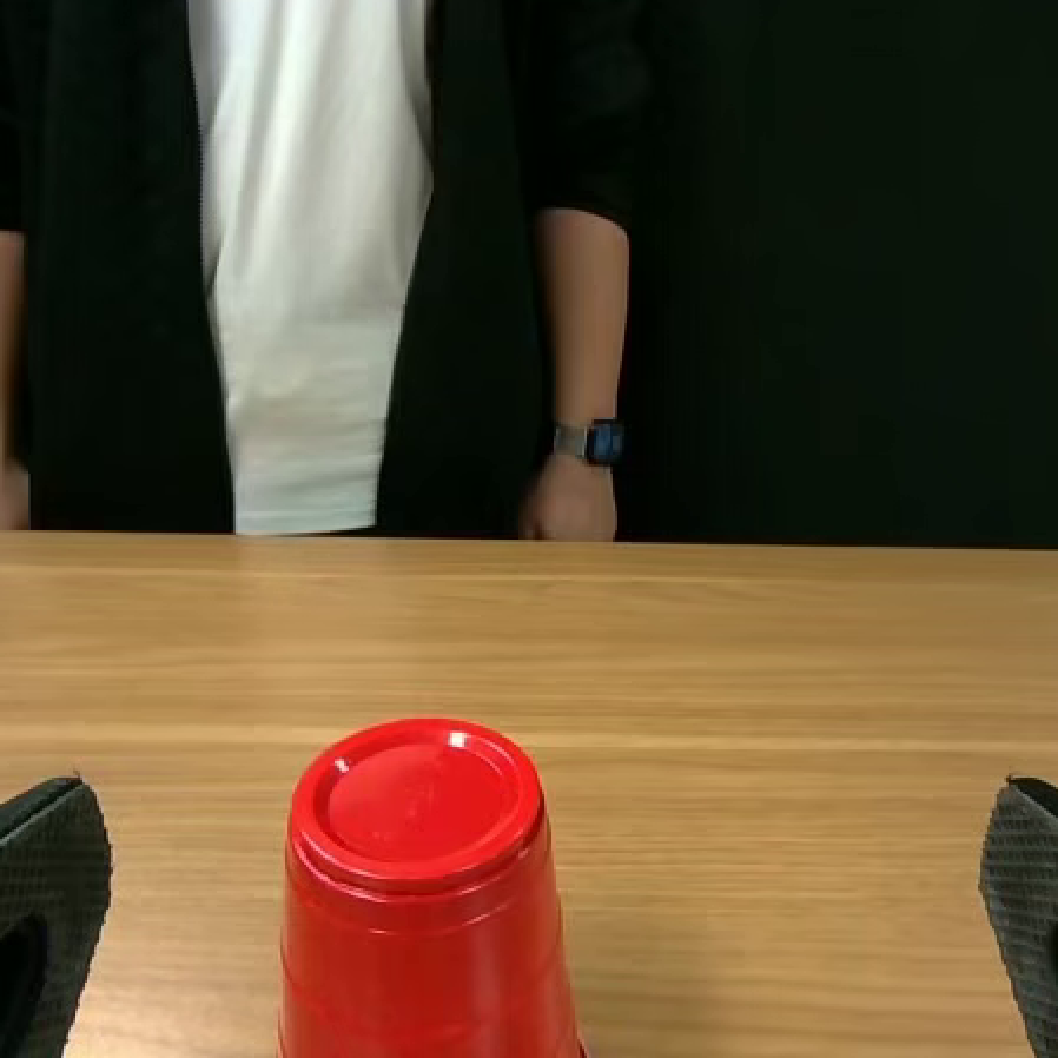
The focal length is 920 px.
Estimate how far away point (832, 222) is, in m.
0.809
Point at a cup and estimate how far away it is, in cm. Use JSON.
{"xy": [422, 910], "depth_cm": 20.1}
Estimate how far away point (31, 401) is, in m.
0.695
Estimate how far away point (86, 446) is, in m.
0.685
